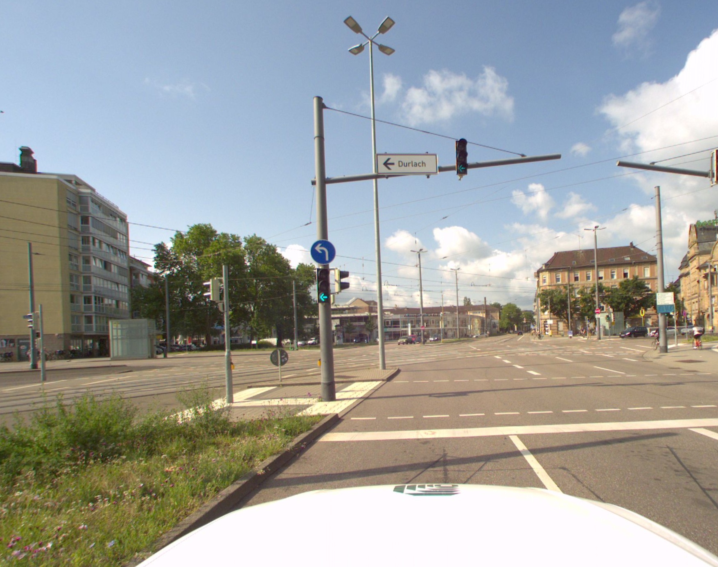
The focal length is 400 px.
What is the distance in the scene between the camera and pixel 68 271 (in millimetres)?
58798

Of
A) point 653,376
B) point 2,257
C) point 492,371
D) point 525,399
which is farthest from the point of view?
point 2,257

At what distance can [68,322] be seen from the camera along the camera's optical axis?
5734 cm

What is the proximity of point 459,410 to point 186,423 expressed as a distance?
4859mm

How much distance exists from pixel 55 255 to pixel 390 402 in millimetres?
61208

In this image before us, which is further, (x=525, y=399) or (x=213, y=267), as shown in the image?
(x=213, y=267)

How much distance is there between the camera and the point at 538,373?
47.4ft

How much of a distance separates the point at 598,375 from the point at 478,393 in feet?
19.9

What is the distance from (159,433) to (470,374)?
11821mm

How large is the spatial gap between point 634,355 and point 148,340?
47397mm

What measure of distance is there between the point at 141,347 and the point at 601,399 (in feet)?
155

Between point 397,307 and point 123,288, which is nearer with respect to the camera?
point 397,307

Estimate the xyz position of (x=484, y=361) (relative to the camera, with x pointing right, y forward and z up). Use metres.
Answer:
(6.86, 20.39, -4.15)

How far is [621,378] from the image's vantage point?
38.5ft

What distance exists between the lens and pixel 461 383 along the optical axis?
1220cm

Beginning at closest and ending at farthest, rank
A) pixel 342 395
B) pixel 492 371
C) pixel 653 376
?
pixel 342 395 < pixel 653 376 < pixel 492 371

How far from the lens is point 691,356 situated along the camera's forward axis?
17896 mm

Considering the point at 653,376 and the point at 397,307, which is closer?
the point at 653,376

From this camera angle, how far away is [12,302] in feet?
182

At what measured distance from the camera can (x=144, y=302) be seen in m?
61.6

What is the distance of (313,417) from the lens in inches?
266

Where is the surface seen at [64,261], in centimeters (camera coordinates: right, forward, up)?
(-3679, 5808, 228)

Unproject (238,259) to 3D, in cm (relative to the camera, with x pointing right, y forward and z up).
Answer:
(-1725, 6364, 316)
